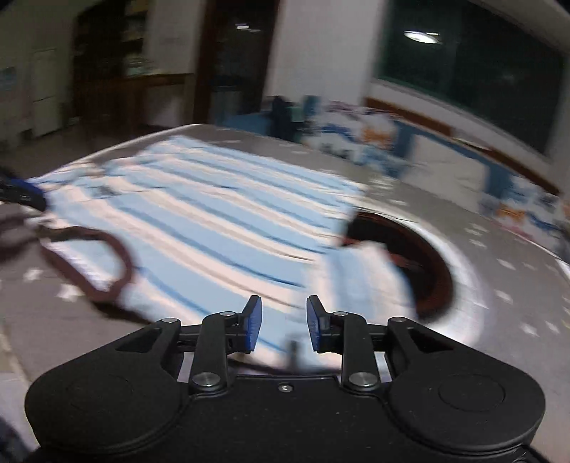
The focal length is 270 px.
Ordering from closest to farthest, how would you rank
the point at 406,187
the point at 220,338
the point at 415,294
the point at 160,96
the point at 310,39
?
the point at 220,338 < the point at 415,294 < the point at 406,187 < the point at 310,39 < the point at 160,96

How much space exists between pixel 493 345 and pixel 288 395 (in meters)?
0.288

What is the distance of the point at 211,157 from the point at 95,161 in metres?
0.206

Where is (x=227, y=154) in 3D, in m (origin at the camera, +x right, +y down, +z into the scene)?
(-0.110, -0.158, 0.448)

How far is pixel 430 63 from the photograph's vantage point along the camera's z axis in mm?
1764

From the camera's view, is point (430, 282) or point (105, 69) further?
point (105, 69)

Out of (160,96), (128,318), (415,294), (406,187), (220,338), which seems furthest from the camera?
(160,96)

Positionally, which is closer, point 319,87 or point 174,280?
point 174,280

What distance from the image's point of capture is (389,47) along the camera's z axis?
1.761m

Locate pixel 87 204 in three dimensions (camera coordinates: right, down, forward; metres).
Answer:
(-0.237, -0.046, 0.245)

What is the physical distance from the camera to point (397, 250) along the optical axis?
319 millimetres

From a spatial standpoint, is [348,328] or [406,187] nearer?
[348,328]

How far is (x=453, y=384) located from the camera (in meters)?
0.049

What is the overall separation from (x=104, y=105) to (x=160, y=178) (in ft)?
9.521

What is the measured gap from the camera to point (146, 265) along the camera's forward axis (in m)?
0.201

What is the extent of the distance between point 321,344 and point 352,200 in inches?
13.32

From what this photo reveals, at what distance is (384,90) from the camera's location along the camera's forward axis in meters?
1.932

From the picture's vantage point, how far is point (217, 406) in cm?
4.9

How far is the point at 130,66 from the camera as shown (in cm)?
182.2

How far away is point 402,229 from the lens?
372 millimetres

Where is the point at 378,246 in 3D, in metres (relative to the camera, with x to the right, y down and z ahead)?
(0.110, 0.004, 0.313)

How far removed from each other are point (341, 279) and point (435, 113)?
2438mm

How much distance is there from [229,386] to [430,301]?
25.7 cm
